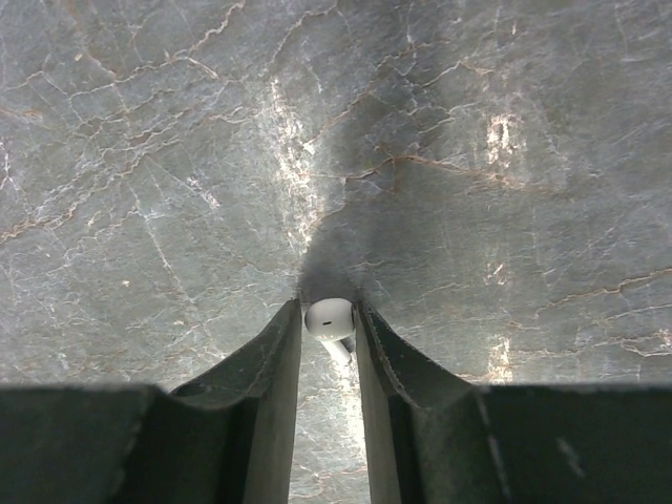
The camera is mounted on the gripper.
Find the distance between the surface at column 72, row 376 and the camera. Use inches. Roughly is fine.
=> 8 in
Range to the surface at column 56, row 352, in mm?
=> 193 mm
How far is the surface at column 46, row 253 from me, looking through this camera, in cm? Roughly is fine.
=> 16 cm
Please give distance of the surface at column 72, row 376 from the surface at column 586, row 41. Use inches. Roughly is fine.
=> 10 in
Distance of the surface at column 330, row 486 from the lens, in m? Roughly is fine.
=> 0.21 m
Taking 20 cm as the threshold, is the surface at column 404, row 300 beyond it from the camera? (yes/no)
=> no
